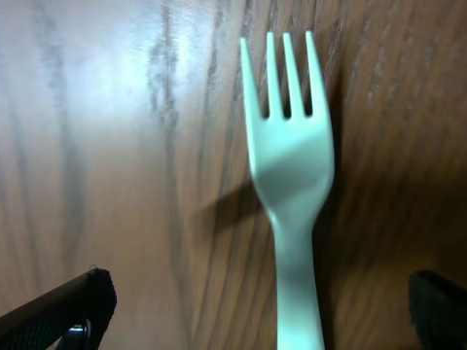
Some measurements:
gripper tip distance to the fork @ column 289, row 141:
2 inches
the utensil handle @ column 300, row 334 left/right of gripper:
right
camera-to-utensil handle @ column 300, row 334 distance:
5 inches
